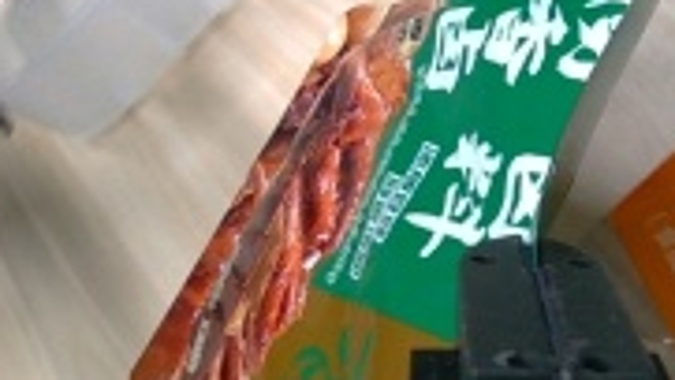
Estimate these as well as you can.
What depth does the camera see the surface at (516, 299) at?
Roughly 9.2 cm.

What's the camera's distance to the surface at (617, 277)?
Roughly 17.0 cm.

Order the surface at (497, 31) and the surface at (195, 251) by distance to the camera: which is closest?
The surface at (497, 31).

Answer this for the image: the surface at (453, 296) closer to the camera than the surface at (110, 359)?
Yes.

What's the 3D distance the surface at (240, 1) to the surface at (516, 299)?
Roughly 27.4 cm.

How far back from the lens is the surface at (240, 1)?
Roughly 34.5 cm.

